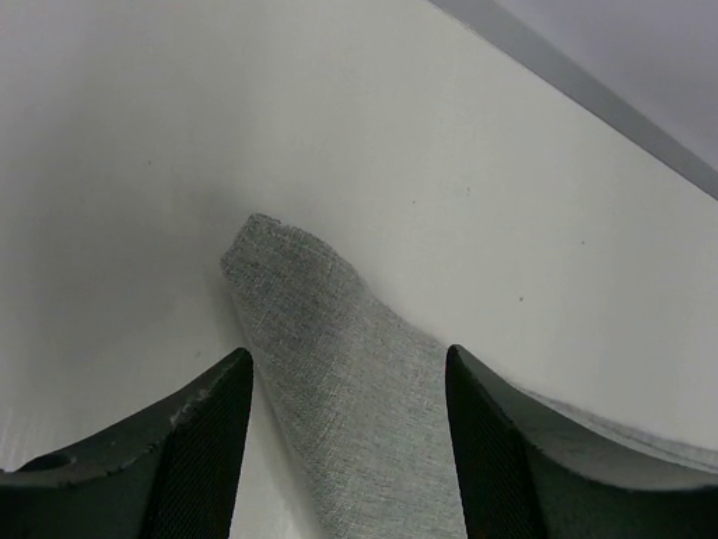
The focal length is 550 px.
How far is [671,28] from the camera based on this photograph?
27.3 cm

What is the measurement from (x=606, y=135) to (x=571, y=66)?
0.137ft

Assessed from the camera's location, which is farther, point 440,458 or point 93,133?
point 440,458

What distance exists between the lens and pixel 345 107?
0.202 metres

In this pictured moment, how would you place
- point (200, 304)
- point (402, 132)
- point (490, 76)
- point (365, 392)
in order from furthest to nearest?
point (490, 76)
point (402, 132)
point (365, 392)
point (200, 304)

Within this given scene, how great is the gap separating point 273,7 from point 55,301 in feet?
0.387

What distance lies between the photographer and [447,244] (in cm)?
22.9

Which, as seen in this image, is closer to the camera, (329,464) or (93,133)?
(93,133)

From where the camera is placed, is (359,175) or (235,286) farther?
(359,175)

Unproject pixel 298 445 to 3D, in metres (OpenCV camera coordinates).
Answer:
(-0.019, 0.057, 0.175)

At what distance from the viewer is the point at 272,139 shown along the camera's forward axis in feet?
0.604

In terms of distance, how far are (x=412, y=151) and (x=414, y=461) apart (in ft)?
0.402

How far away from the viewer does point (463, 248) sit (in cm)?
23.4

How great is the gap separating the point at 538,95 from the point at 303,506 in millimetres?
213

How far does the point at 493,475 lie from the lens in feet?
0.316

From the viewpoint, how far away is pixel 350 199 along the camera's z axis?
7.93 inches

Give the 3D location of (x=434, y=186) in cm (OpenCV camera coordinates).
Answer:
(3.1, -3.4, 22.6)

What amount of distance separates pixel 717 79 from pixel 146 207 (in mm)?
308

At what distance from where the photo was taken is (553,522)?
0.067 meters

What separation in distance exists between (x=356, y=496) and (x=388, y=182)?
115 mm

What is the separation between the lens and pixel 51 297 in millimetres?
143

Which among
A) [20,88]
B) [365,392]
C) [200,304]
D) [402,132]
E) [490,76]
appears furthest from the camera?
[490,76]

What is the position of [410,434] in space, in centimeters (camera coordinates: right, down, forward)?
(2.0, 6.5, 21.4)
